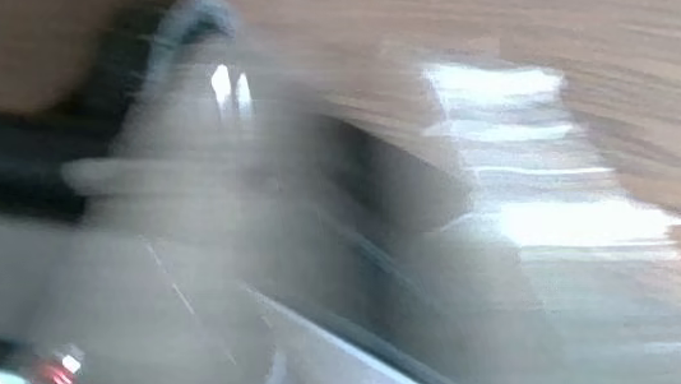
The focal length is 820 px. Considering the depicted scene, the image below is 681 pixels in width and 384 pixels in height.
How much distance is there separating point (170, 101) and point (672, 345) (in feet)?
1.371

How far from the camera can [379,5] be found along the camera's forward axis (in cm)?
51.4

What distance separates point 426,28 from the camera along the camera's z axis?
1.690ft

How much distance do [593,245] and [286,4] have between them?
0.896ft

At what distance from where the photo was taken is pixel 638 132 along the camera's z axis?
1.713 feet

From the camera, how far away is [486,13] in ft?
1.630

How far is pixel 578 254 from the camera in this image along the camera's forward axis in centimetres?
60.4

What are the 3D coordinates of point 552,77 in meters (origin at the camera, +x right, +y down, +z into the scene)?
(0.129, -0.071, 0.512)

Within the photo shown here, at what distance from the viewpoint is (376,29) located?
527 millimetres

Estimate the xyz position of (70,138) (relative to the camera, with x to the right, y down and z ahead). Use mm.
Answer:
(-143, -28, 424)

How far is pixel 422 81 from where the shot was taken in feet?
1.777

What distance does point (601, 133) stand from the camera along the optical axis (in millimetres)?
530

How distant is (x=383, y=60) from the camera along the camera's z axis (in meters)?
0.539

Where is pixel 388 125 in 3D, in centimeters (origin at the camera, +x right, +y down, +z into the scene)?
(3.2, -4.6, 57.2)
